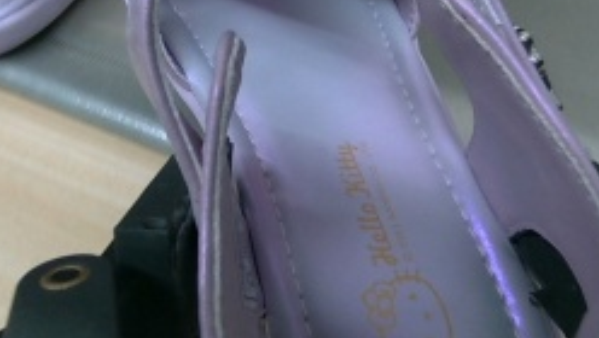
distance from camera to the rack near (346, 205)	no rack in view
lilac sandal position in the image	(361, 218)
